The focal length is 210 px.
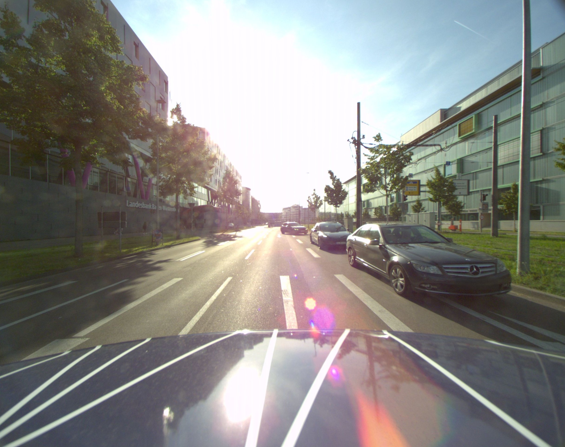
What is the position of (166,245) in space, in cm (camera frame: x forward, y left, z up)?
(1554, 862, -162)

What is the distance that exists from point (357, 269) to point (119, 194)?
32.7 m

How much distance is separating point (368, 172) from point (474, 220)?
143 feet

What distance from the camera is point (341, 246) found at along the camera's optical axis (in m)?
10.4

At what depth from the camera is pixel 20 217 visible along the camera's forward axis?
15725 millimetres

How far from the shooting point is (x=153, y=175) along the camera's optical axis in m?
17.8

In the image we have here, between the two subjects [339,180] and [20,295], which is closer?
[20,295]

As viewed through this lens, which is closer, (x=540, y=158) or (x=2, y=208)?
(x=2, y=208)

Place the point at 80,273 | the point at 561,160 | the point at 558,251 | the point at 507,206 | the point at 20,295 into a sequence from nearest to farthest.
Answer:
the point at 20,295
the point at 80,273
the point at 558,251
the point at 561,160
the point at 507,206

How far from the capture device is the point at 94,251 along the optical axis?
12413 millimetres

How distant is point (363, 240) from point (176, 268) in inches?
269

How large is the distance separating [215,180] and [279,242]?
56.0 meters

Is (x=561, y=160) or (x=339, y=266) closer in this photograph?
(x=339, y=266)

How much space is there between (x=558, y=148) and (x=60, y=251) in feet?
91.8

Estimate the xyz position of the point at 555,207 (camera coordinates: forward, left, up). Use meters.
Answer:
(29.96, -37.17, 2.16)

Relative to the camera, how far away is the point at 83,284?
605 cm

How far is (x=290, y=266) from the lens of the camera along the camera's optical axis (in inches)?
309

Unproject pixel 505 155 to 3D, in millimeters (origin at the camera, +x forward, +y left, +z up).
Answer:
(36010, -36804, 11120)

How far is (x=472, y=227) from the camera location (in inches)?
1469

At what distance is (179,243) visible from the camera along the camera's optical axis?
16.4 m

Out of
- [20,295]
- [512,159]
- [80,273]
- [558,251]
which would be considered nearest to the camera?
[20,295]

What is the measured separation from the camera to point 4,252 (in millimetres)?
11168

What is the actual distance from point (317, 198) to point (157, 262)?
2708 centimetres
